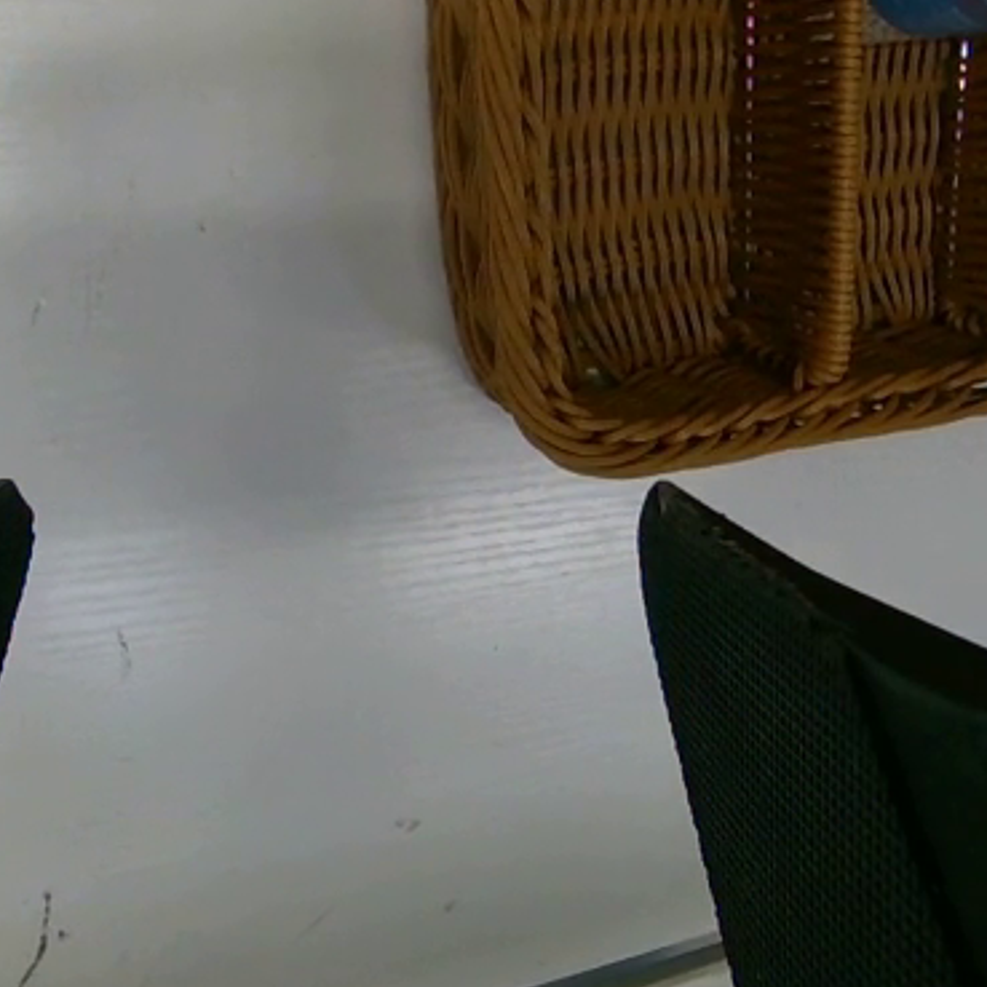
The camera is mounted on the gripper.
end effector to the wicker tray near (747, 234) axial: 16 cm
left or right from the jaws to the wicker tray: right
